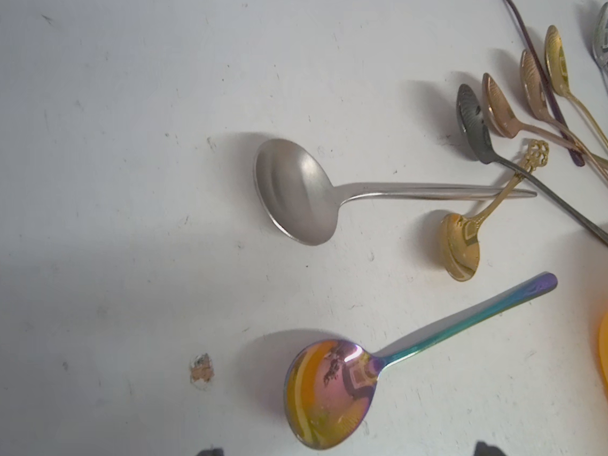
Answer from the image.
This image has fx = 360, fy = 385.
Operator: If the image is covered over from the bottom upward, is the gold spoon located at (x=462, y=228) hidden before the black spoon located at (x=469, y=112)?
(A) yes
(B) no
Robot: A
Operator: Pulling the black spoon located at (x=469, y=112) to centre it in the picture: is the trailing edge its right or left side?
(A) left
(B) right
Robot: B
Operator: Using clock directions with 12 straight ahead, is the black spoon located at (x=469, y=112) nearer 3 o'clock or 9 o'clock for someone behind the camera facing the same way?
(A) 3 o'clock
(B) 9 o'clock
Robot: A
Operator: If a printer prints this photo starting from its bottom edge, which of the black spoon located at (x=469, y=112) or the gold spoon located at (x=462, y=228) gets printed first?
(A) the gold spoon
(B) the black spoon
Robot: A
